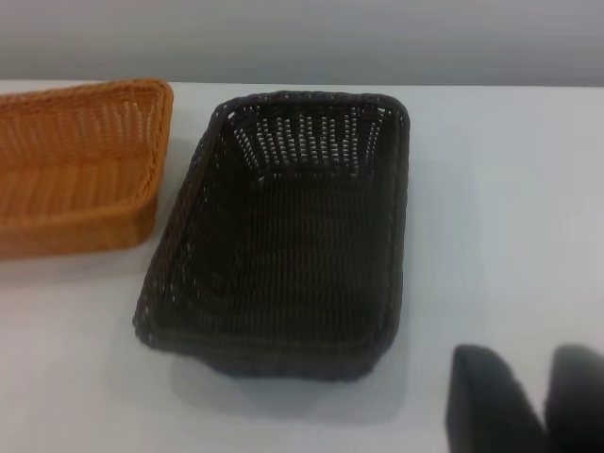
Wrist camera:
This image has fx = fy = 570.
* **distance camera to the surface at 360,77:** 76 cm
* **the surface at 92,260 depth from viewpoint:** 57 cm
* **d(the surface at 322,296, the surface at 25,394):** 26 cm
